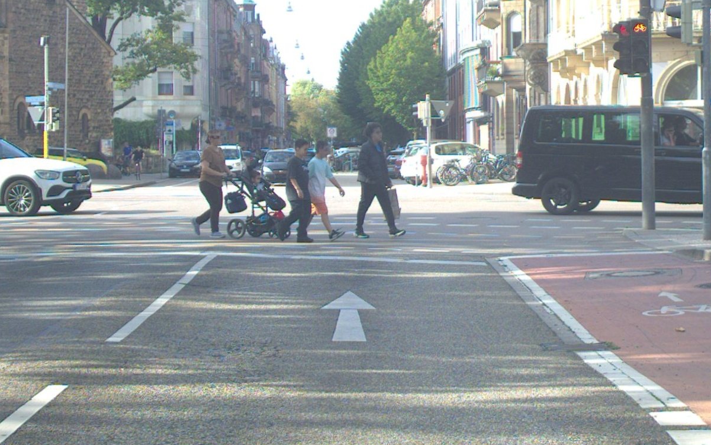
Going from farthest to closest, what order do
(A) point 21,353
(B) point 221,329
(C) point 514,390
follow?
(B) point 221,329 → (A) point 21,353 → (C) point 514,390

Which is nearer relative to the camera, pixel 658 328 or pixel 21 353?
pixel 21 353

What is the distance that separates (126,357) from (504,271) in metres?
9.16

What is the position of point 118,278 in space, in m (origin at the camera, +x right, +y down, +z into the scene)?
(-2.45, 0.58, 21.11)

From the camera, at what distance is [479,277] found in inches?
848

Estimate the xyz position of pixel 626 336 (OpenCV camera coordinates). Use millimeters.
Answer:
(2063, 866, 15419)

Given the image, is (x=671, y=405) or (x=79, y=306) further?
(x=79, y=306)

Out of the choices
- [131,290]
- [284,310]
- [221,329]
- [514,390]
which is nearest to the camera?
[514,390]

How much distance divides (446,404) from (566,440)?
154 centimetres

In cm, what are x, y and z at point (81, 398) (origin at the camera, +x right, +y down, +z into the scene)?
(-157, 100, 1170)

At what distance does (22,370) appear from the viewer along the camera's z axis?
12898 mm

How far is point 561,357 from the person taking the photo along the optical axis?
14127 millimetres

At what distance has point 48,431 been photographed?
405 inches

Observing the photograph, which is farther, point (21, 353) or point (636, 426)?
point (21, 353)

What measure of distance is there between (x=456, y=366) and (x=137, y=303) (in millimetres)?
5349

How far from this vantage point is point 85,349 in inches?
556

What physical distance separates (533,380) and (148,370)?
2.44 m

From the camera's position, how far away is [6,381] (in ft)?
40.7

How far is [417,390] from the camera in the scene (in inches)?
474

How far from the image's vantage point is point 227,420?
10.8 metres

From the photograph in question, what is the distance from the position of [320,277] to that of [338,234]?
775cm

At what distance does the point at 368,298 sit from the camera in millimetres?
18971

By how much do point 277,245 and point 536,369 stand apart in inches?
526
